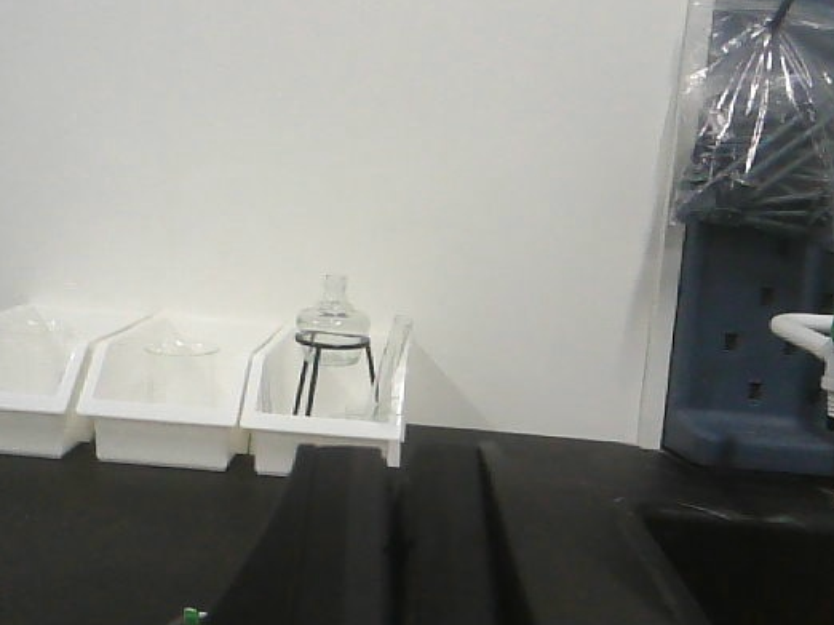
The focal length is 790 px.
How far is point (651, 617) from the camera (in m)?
0.077
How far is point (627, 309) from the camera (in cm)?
95.0
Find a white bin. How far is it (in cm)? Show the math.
Location: (163, 406)
Edges: (86, 381), (241, 396)
Size in the image = √((241 − 86)² + (396 − 381)²) = 156 px
Physical size ≈ 15.1 cm
Depth = focal length × physical size / size in the image = 790 × 15.1 / 156 = 76.5 cm
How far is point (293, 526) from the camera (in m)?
0.092
